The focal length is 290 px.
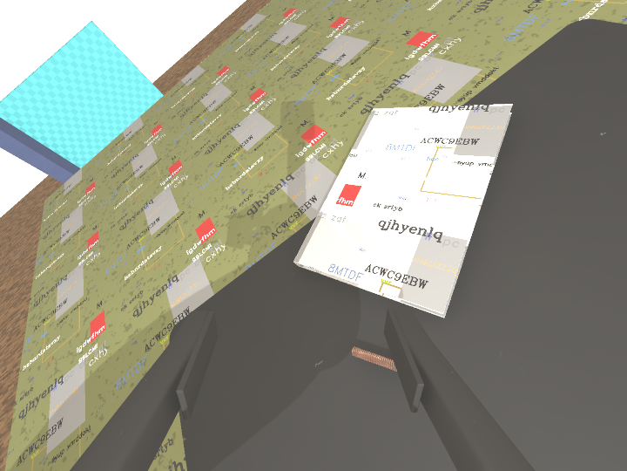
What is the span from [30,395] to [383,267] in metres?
0.41

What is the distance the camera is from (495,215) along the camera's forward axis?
20.4 centimetres

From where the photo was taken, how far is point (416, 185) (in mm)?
232

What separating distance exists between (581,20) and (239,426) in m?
0.43

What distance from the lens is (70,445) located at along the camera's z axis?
0.877ft

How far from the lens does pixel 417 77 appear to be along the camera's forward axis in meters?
0.31

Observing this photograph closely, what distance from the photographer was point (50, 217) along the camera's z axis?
56.1cm

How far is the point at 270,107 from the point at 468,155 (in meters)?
0.28

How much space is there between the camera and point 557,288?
0.554ft

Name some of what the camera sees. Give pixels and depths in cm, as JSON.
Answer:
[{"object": "bolt", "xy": [374, 358], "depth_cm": 18.5}, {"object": "book", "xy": [407, 202], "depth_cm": 22.7}]

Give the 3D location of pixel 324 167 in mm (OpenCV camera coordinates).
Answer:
(11, -70, 303)

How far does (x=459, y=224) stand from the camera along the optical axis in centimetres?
20.2

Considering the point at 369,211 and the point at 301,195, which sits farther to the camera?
the point at 301,195

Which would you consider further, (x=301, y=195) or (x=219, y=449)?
(x=301, y=195)

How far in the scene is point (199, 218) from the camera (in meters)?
0.35

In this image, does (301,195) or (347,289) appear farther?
(301,195)

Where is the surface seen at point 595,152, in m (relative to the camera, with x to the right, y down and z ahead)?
(0.187, -0.055, 0.196)

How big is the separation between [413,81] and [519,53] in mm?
92
